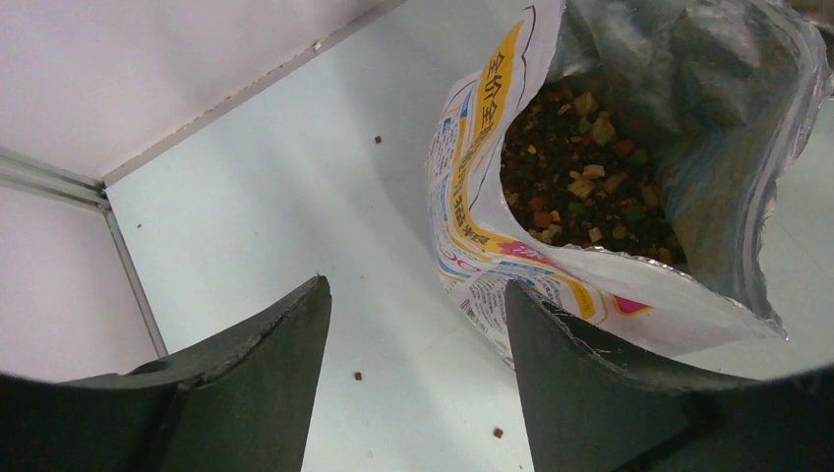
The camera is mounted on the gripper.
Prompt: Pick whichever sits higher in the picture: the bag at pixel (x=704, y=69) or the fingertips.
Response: The bag at pixel (x=704, y=69) is higher in the picture.

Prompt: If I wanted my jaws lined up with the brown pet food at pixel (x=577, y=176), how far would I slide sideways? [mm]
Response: Roughly 140 millimeters right.

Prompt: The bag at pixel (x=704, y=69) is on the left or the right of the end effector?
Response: Right.

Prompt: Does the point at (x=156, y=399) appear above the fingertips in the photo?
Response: No.

